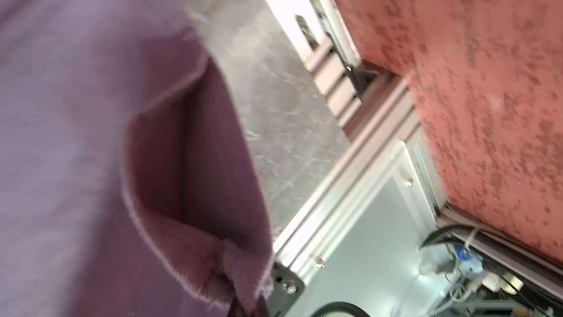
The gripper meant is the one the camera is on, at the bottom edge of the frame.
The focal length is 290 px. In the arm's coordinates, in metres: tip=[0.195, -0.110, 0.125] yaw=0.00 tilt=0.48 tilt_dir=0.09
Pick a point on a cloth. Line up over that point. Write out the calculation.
Cloth: at (60, 236)
Going straight down, the gripper lands at: (158, 164)
Offset right in the image ≈ -0.064 m
Offset up in the image ≈ -0.031 m
Image right, in the arm's axes = (cos(yaw), sin(yaw)) = (cos(0.00), sin(0.00)) = (1.000, 0.000)
Image up, in the arm's axes = (-sin(yaw), cos(yaw)) = (0.000, 1.000)
Move = offset right · image right + offset up · image up = -0.064 · (1.000, 0.000) + (-0.031) · (0.000, 1.000) = (-0.064, -0.031) m
Goal = tip + move = (0.195, -0.110) + (-0.064, -0.031) = (0.131, -0.141) m
Distance to move = √((-0.064)² + (-0.031)²) = 0.071 m
Lined up to begin with (within 0.02 m)? 0.071 ≥ 0.02, so no
